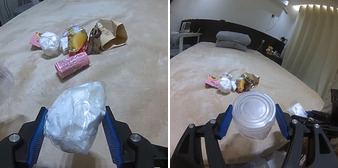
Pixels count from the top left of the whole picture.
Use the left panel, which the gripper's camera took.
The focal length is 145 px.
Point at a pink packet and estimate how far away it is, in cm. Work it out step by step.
Position in the image: (72, 64)
Opposite edges: (56, 72), (88, 57)
Size in the image = √((88 - 56)² + (72 - 57)²) = 35 px
Actual size ≈ 6.6 cm
Distance from the camera = focal length · actual size / size in the image = 145 · 6.6 / 35 = 27.3 cm
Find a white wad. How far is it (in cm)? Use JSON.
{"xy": [50, 43], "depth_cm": 33.5}
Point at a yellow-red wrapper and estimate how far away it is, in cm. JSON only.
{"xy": [77, 40], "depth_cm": 32.6}
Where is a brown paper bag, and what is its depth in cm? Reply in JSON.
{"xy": [112, 33], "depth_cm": 33.5}
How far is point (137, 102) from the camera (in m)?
0.21
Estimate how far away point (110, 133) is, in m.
0.09
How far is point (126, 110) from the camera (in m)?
0.21
